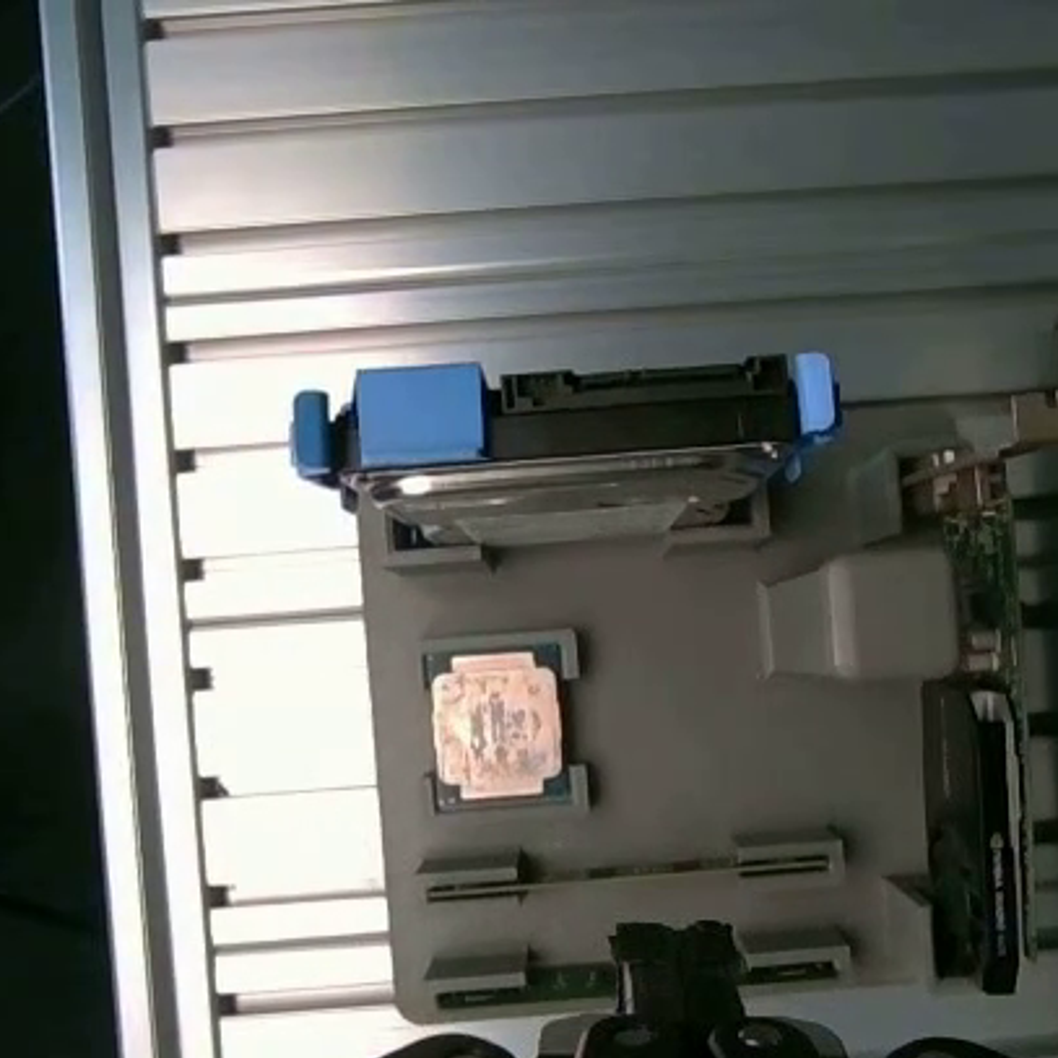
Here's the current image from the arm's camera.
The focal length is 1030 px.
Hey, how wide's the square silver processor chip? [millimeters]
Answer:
42 mm
